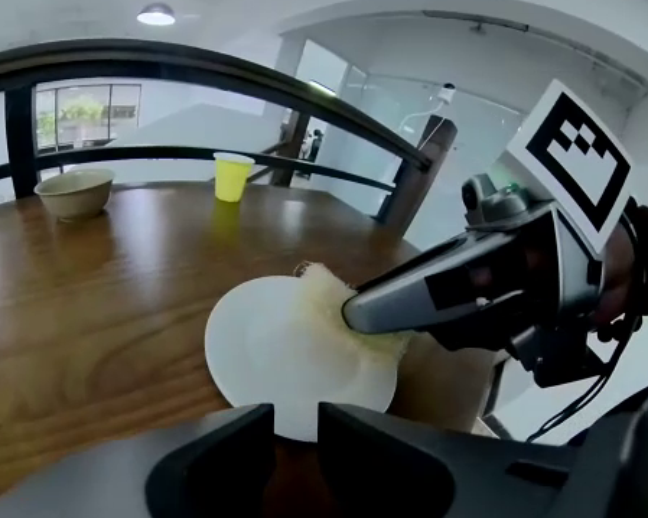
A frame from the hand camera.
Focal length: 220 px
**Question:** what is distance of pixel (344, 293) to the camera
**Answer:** Its depth is about 143 mm.

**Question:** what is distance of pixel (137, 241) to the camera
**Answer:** Its depth is about 206 mm.

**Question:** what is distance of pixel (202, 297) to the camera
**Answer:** Its depth is about 175 mm.

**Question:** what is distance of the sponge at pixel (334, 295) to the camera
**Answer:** Its depth is about 142 mm.

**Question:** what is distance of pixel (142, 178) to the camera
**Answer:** Its depth is about 1417 mm.

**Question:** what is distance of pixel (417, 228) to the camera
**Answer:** Its depth is about 3343 mm.

